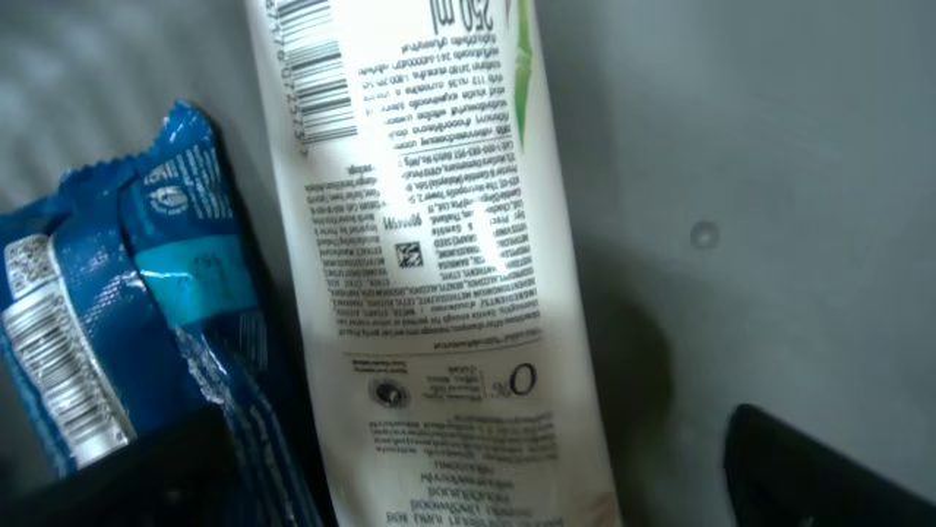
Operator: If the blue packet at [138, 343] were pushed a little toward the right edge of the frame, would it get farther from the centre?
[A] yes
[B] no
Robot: [B]
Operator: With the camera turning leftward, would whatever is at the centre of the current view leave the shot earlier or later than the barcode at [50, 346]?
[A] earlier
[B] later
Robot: [A]
